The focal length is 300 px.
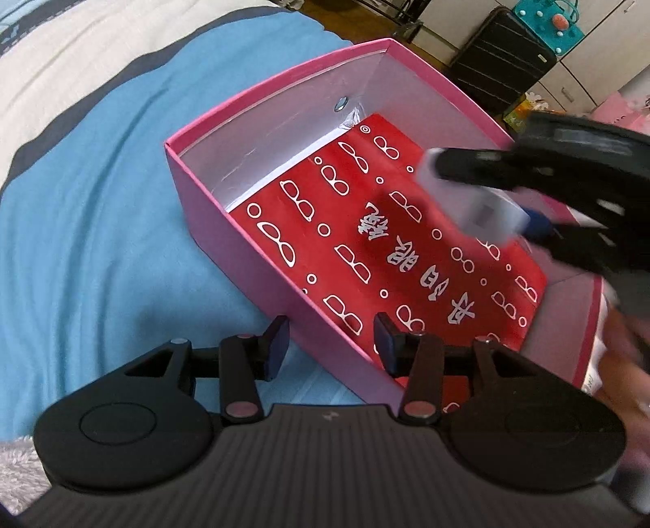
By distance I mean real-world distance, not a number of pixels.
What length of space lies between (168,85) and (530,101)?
5.282 feet

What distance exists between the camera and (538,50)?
0.839m

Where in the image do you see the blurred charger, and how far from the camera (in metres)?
[475,199], 0.130 metres

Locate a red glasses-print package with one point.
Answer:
[366,244]

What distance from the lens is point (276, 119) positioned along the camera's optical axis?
18.3 centimetres

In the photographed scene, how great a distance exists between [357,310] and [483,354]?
4.89 inches

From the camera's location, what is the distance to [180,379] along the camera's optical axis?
0.228 feet

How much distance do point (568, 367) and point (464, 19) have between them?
5.000ft

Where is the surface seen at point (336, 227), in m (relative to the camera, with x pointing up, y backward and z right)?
(0.017, -0.217, 0.005)

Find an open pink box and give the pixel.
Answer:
[203, 211]

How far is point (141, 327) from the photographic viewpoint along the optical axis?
17.5 centimetres

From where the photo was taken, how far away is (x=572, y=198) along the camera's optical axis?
9.2cm

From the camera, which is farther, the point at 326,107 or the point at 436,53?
the point at 436,53

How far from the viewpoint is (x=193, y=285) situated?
20.0 cm

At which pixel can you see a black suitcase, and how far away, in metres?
(504, 57), 0.961 metres

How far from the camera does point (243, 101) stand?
0.474ft

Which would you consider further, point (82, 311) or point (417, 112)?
point (417, 112)

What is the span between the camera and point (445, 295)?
223 millimetres

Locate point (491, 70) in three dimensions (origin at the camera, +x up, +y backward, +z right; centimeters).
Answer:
(81.0, -104.5, 72.5)

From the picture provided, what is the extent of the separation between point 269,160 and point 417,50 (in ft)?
4.869
